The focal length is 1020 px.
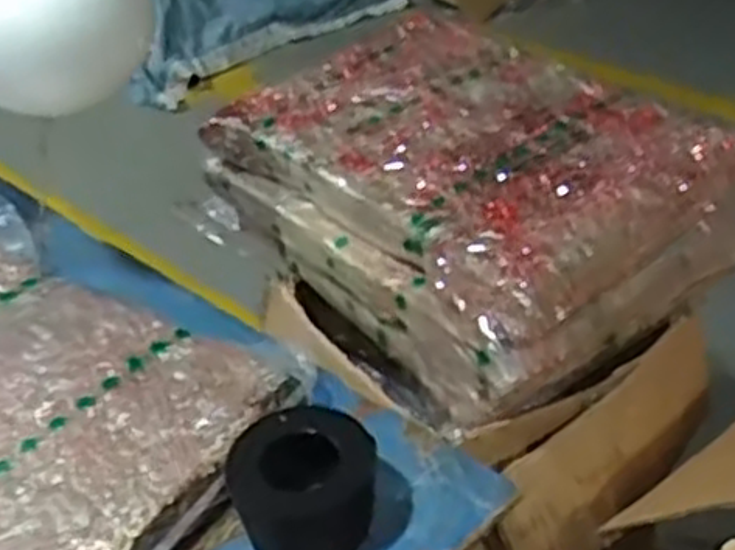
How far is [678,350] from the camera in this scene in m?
1.132

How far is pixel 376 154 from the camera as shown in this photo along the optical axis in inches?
44.45

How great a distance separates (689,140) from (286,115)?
465 millimetres

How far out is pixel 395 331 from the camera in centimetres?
106.1

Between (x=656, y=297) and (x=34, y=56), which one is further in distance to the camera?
(x=656, y=297)

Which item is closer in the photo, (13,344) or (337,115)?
(13,344)

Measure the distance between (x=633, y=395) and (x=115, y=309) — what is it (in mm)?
553

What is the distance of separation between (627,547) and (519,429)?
60.6cm

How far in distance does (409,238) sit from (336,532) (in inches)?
12.51

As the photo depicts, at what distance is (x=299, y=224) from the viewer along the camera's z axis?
1.147m

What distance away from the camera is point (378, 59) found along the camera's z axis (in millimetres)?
1327

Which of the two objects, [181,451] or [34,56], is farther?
[34,56]

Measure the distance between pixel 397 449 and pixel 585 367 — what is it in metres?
0.260

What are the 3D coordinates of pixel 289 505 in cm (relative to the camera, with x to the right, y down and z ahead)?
(-6.2, 18.3, 80.7)

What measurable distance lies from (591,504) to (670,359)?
18.8cm

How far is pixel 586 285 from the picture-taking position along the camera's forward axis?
3.076 feet

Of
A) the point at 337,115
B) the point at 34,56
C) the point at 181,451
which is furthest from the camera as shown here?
the point at 337,115

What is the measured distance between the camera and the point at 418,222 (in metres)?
1.009

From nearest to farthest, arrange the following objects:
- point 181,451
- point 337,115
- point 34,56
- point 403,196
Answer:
point 181,451, point 34,56, point 403,196, point 337,115

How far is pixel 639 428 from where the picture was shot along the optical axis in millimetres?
1092

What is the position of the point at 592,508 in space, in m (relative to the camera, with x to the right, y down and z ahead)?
(0.243, 0.252, 1.081)

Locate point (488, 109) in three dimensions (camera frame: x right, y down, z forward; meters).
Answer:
(0.142, -0.194, 1.198)

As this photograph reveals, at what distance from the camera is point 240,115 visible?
1257 mm
